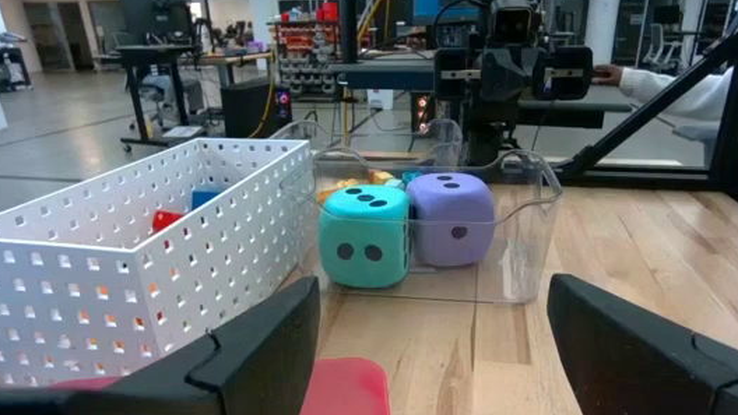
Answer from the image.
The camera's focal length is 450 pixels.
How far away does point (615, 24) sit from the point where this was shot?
356.1 centimetres
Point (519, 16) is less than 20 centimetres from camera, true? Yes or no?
no
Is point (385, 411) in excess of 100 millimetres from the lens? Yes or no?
yes
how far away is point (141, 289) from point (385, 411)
15.8 centimetres
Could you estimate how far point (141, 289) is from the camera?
27.3 centimetres
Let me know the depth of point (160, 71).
430.2 centimetres
